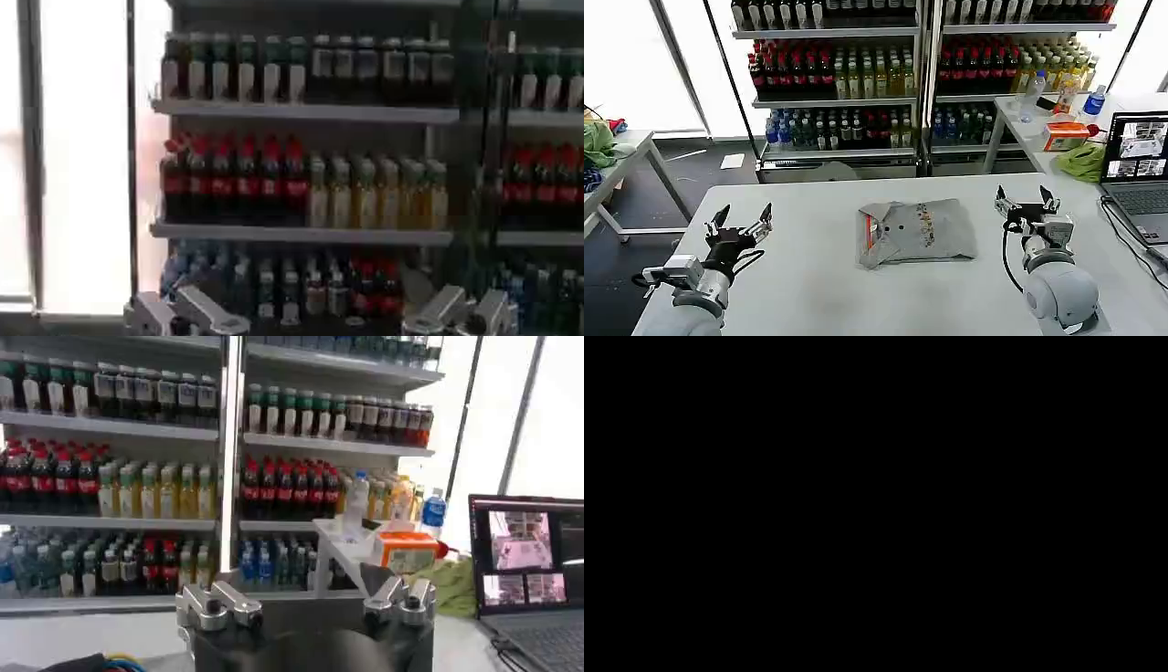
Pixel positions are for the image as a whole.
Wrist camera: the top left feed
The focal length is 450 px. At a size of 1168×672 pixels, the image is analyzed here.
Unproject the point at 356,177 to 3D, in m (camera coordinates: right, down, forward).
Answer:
(0.190, 0.030, 1.345)

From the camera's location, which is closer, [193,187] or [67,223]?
[193,187]

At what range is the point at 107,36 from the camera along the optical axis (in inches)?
73.26

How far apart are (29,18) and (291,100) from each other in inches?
49.90

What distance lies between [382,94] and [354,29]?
1.302ft

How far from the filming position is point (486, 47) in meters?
1.174

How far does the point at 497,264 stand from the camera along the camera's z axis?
1.476 m

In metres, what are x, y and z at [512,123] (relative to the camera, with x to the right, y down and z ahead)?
(0.642, -0.128, 1.303)

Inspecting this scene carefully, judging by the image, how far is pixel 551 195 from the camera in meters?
1.349

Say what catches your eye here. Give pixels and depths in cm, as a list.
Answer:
- bottle shelves (395, 116): 128.4 cm

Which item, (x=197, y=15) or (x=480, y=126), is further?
(x=197, y=15)

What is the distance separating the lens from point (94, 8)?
1.844 metres

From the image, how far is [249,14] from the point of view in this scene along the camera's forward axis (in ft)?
5.201

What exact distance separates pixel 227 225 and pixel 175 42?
0.547 meters

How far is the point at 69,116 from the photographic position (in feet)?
6.239

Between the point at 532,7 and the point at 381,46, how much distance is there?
1.504 ft

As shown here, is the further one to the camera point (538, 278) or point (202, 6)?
point (202, 6)

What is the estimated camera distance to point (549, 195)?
1.350m
